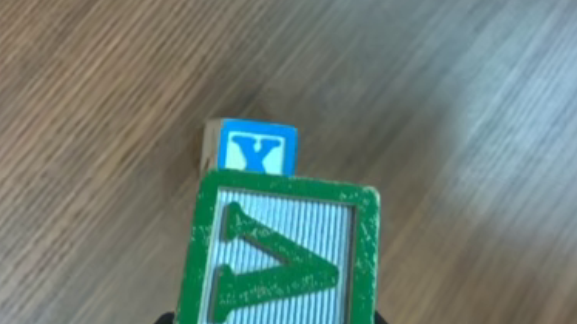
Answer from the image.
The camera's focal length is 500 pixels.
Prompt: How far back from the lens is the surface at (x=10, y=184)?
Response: approx. 18.5 centimeters

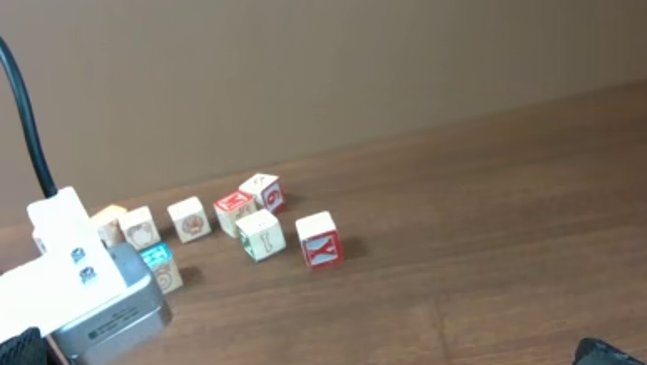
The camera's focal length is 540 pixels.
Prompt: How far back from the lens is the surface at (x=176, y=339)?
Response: approx. 40.0 centimeters

